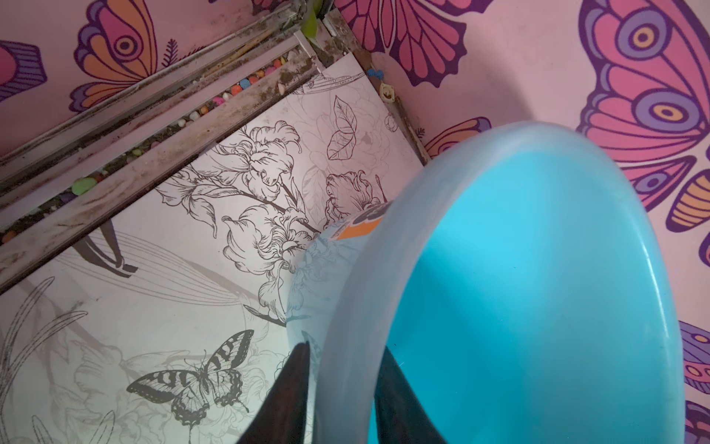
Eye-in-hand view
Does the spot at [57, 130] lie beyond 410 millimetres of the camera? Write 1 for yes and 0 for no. 0
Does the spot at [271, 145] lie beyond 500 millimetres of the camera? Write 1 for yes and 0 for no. 0
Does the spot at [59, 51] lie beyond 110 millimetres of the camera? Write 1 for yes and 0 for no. 1
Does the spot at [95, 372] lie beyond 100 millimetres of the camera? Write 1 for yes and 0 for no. 1
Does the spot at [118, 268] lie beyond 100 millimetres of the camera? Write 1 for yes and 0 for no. 1
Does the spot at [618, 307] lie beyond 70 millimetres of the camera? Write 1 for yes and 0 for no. 1
